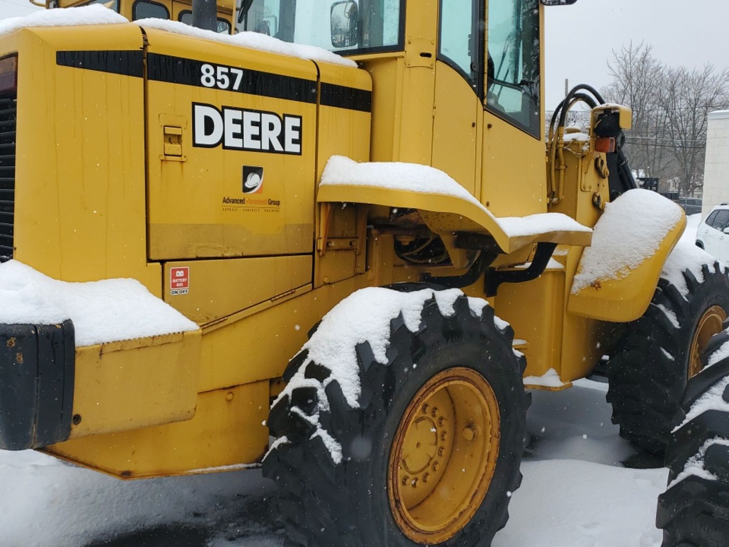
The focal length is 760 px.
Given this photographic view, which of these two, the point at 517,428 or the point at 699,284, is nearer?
the point at 517,428

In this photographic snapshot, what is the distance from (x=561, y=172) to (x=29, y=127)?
3657mm

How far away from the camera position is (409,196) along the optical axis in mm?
3208

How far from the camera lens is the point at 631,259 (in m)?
4.90

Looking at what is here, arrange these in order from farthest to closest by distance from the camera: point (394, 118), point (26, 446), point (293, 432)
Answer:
point (394, 118), point (293, 432), point (26, 446)

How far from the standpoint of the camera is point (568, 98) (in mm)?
5318

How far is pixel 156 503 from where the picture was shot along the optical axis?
408cm

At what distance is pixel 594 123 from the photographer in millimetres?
5340

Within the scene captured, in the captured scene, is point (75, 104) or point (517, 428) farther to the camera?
point (517, 428)

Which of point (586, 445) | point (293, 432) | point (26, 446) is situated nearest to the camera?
point (26, 446)

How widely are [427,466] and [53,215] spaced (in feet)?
6.68

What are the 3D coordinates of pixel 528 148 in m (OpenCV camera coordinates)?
(0.96, -0.74, 4.52)

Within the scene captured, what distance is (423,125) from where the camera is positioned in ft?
11.8

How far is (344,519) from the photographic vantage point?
290 centimetres

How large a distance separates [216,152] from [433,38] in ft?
3.93

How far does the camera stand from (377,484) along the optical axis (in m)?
3.03

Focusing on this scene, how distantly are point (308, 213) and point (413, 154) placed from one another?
573 mm

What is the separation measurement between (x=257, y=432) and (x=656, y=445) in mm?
2993

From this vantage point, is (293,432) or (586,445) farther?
(586,445)

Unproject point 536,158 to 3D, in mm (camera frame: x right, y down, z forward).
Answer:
(1033, -689, 4625)

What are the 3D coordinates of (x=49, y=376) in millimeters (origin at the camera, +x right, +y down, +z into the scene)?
(-1025, 334, 2423)

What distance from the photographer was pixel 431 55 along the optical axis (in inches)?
140

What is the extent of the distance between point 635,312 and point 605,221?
2.67 ft
